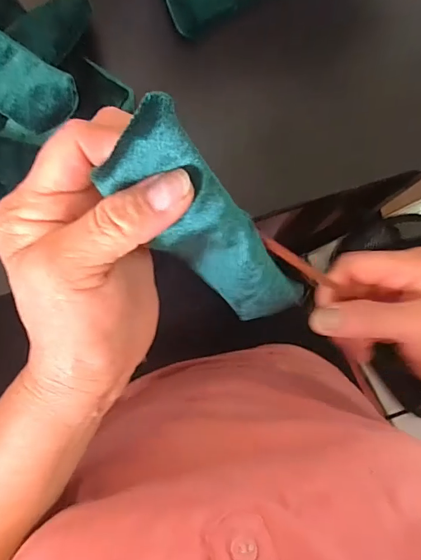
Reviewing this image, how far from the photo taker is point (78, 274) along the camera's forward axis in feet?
0.534

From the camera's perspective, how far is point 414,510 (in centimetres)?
20.5

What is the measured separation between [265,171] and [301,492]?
1.258ft

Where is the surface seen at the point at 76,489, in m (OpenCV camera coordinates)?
(-0.090, 0.141, 0.277)

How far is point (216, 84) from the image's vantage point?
1.567 feet

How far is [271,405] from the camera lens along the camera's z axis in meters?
0.306

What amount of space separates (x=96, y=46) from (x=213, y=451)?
544 millimetres

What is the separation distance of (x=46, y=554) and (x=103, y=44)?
1.915 feet

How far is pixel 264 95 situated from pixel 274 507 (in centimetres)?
41.7

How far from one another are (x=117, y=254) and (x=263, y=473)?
0.150 metres

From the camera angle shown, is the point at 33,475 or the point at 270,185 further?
the point at 270,185

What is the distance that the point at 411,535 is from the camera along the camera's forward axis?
194 mm

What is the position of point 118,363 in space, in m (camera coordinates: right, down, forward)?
(-0.043, 0.039, 0.196)

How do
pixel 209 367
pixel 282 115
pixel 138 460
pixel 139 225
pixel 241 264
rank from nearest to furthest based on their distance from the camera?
pixel 139 225, pixel 241 264, pixel 138 460, pixel 209 367, pixel 282 115

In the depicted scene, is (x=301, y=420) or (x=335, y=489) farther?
(x=301, y=420)

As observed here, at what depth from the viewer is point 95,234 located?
16.3cm

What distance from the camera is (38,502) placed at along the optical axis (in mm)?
236

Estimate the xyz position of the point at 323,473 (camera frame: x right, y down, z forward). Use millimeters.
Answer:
(60, 104, 229)

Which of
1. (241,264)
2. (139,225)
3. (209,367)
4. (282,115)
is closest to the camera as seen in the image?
(139,225)

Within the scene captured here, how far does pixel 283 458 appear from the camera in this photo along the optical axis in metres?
0.243

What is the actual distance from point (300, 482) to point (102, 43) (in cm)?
57.7

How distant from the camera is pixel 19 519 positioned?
0.751 feet

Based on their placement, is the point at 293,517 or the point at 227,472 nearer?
the point at 293,517
